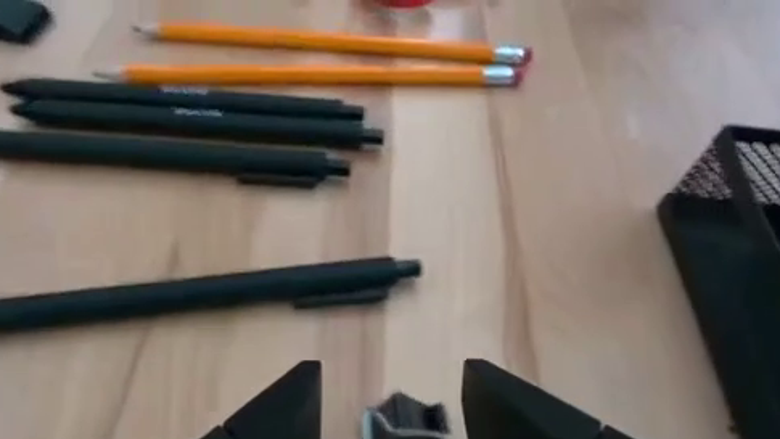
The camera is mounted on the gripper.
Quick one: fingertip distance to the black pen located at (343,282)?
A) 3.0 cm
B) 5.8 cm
B)
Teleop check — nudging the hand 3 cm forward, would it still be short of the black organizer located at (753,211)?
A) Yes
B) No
A)
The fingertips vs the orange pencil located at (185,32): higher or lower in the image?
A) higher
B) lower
B)
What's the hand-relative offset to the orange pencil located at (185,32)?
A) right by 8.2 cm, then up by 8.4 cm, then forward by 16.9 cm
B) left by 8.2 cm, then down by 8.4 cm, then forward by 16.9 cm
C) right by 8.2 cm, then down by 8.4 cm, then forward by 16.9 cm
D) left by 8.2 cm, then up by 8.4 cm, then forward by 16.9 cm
D)
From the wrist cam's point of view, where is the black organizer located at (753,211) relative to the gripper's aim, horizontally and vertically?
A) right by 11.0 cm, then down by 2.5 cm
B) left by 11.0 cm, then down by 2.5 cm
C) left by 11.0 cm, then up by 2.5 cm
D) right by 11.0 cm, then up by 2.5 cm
D)
